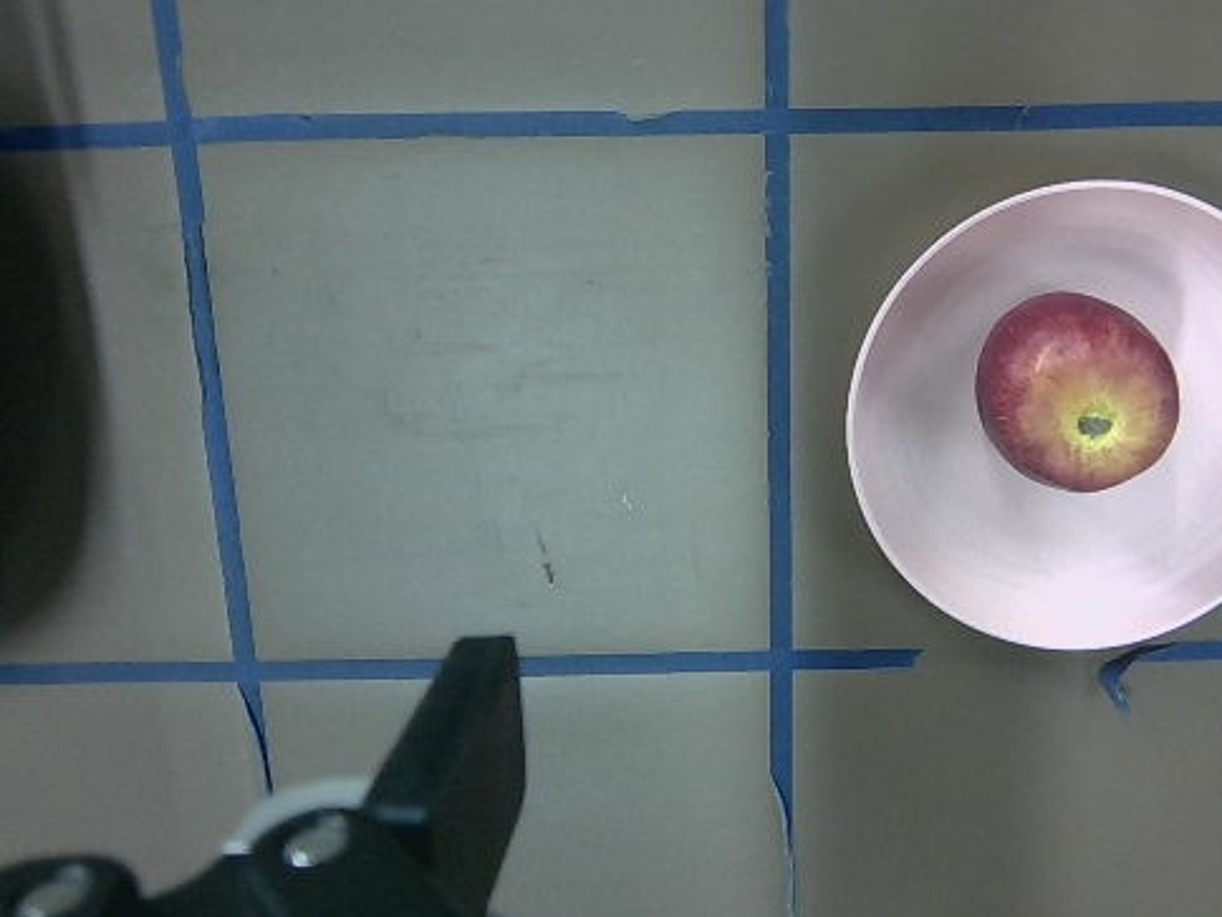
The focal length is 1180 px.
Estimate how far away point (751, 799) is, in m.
0.55
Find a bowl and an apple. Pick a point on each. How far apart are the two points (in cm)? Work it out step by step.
Bowl: pixel (1028, 562), depth: about 51.2 cm
Apple: pixel (1074, 377), depth: about 42.5 cm
Gap in the image plane: about 8.0 cm
Depth gap = 51.2 - 42.5 = 8.7 cm
Total distance = sqrt(gap in the image plane^2 + depth gap^2) = sqrt(8.0^2 + 8.7^2) = 11.8 cm
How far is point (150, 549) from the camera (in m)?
0.51
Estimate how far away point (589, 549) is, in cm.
51.5
